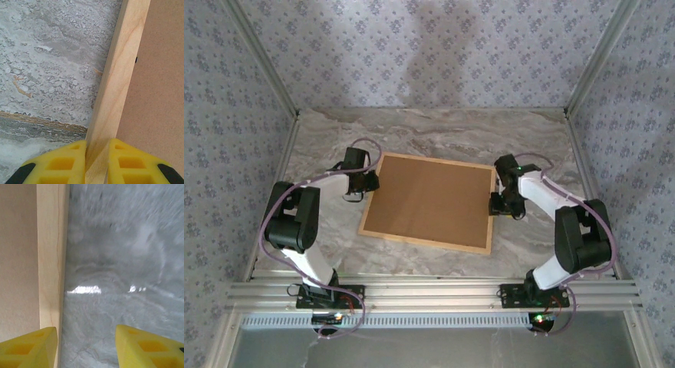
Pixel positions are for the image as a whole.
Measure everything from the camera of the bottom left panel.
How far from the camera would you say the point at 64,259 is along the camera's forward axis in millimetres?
104

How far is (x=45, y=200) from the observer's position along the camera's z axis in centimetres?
8.5

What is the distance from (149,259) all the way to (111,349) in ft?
0.297

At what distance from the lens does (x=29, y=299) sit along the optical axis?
12.0 centimetres

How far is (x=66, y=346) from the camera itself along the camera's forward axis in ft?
0.462

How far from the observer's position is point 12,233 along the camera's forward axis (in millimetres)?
99

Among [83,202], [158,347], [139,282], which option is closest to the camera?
[158,347]

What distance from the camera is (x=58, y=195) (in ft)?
0.276

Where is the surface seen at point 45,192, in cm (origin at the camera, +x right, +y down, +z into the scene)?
(-2.6, -4.8, 8.4)

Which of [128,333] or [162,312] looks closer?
[128,333]

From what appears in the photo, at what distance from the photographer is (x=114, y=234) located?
99 millimetres

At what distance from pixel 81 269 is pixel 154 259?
51 millimetres

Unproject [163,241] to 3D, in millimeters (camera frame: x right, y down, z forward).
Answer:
(47, -23, 100)

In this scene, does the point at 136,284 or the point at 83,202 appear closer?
the point at 83,202

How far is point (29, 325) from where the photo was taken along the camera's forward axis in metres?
0.132

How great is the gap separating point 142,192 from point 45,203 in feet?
0.187

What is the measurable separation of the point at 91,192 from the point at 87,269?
0.049 metres
